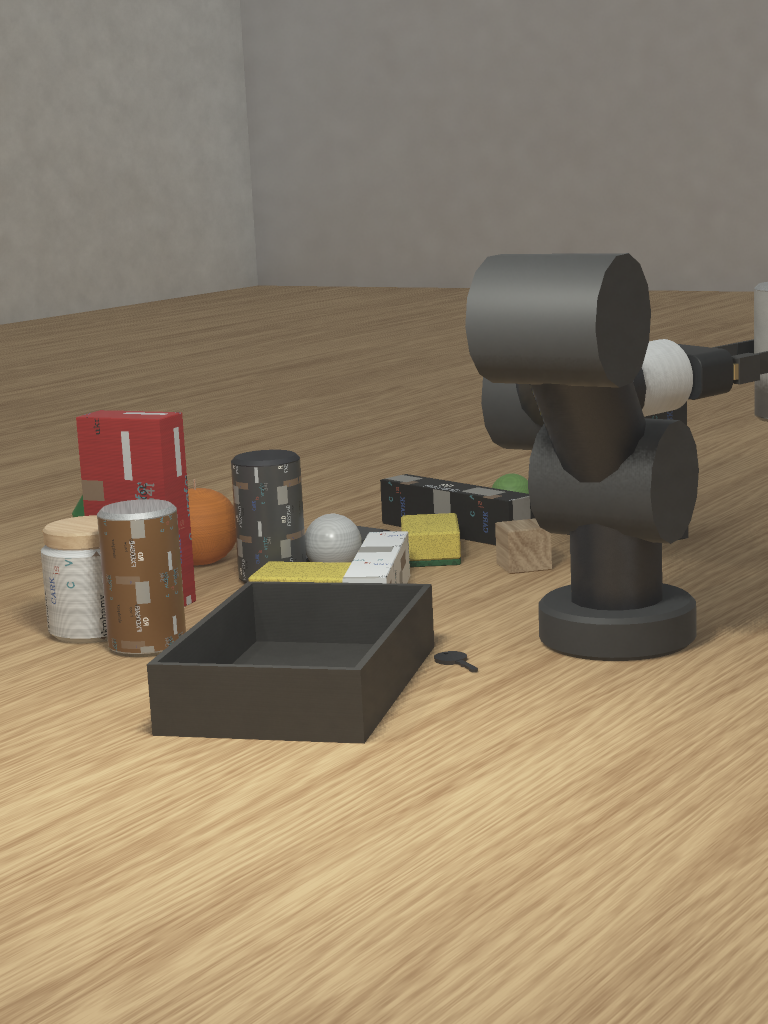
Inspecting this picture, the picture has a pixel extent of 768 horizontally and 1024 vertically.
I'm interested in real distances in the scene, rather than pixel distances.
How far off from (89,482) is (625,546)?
0.51 m

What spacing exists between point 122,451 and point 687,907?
31.15 inches

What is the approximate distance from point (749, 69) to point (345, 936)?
11.618 feet

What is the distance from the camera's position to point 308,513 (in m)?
1.97

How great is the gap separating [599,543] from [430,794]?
338 millimetres

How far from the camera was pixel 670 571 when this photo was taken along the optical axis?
1.64m

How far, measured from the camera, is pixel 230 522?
1730 millimetres

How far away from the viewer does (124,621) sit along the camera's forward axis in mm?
1439

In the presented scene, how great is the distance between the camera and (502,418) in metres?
1.52

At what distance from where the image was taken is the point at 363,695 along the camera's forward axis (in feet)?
3.97

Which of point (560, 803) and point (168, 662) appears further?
point (168, 662)

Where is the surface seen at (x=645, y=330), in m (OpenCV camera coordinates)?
(0.196, -0.136, 1.304)

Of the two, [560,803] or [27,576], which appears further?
[27,576]

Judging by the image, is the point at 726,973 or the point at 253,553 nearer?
the point at 726,973

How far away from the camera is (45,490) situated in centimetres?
217.9

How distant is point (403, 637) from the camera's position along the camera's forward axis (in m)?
1.33

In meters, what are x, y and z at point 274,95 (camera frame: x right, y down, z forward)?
(-0.311, -1.183, 4.940)
